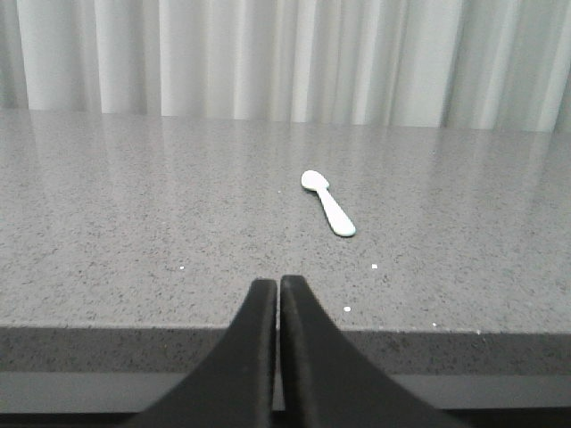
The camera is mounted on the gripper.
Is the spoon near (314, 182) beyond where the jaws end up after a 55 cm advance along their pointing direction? No.
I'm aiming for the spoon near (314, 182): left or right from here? Right.
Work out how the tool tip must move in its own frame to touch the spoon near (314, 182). 5.3 cm right, 10.9 cm down, 39.4 cm forward.
